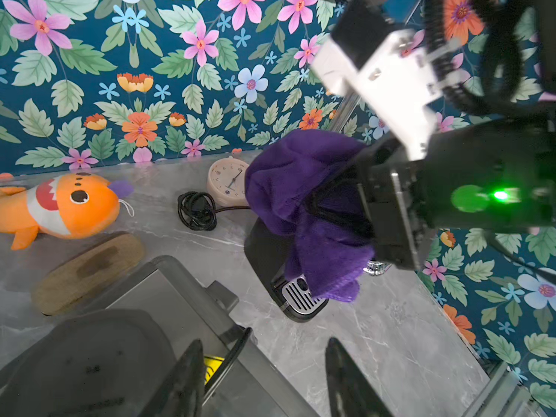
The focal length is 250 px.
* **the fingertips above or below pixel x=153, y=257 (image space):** below
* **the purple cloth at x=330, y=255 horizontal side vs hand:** right
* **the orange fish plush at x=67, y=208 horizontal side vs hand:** left
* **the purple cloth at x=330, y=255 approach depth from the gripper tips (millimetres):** 99
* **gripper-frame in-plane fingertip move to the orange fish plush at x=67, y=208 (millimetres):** left by 309; down by 87
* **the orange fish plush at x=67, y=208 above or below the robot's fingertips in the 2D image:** above
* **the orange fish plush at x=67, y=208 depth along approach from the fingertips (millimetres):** 282
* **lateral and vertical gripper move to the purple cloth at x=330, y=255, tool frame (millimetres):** right by 48; down by 33
